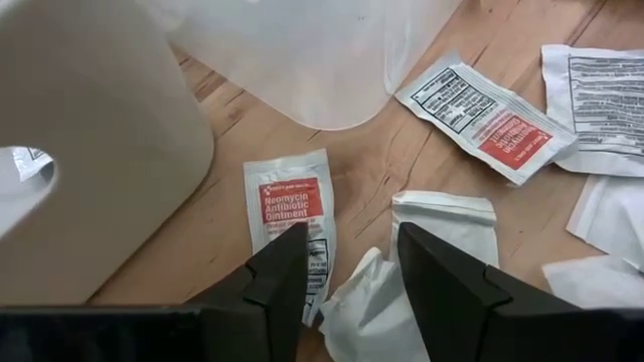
> Which way should the wrist camera pan, right or left, to push the plain white packet at (443, 215) out of the image soonest?
[1] right [2] left
2
> If the red-labelled ointment packet at (290, 205) tows the plain white packet at (443, 215) behind it, which way is the pair heading in the image, right or left?
[1] left [2] right
1
> Scanning upward from the bottom edge of the image, which of the crumpled white packet at (364, 303) or the red-labelled ointment packet at (290, 205) do you hit last?
[1] the red-labelled ointment packet [2] the crumpled white packet
1
